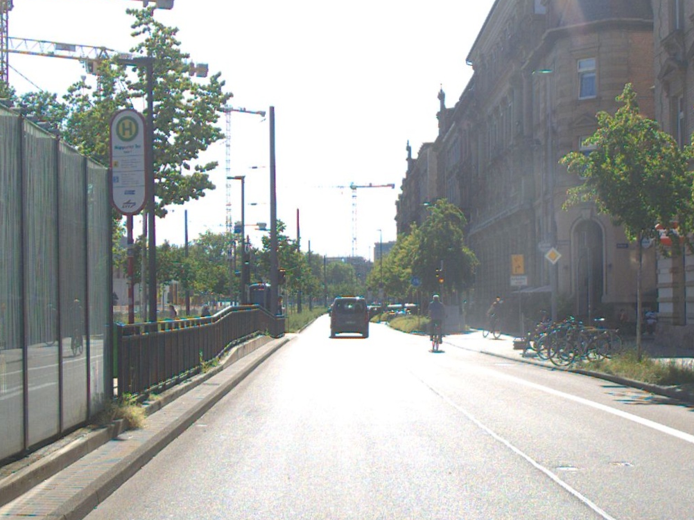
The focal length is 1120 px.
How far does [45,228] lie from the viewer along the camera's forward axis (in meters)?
9.97

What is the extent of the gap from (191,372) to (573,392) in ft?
22.6

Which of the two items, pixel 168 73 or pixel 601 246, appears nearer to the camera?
pixel 168 73

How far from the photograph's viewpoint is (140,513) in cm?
804

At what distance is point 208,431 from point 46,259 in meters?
3.88

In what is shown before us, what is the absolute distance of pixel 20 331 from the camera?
8.91 metres

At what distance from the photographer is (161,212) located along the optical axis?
18.1 metres

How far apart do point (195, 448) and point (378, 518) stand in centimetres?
410

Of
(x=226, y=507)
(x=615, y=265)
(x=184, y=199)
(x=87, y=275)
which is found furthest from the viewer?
(x=615, y=265)

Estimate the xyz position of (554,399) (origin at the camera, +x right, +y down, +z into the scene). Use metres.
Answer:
(3.47, 2.23, 18.54)

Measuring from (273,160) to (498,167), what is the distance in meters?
26.5

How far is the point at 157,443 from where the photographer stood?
11.2 meters

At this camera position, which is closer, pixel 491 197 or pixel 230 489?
pixel 230 489

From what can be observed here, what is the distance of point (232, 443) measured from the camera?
40.1 feet

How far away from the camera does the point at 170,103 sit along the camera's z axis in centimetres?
1808

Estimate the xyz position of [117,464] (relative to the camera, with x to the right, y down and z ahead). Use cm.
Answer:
(-199, 170, 971)

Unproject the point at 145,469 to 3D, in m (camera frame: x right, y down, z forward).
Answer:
(-1.84, 1.82, 10.21)

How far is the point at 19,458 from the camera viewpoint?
8966 millimetres

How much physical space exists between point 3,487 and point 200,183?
447 inches

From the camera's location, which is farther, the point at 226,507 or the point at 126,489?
the point at 126,489

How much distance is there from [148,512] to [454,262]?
57.1 m

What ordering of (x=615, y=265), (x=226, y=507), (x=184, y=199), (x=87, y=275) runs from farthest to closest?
(x=615, y=265), (x=184, y=199), (x=87, y=275), (x=226, y=507)

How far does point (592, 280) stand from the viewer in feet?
172
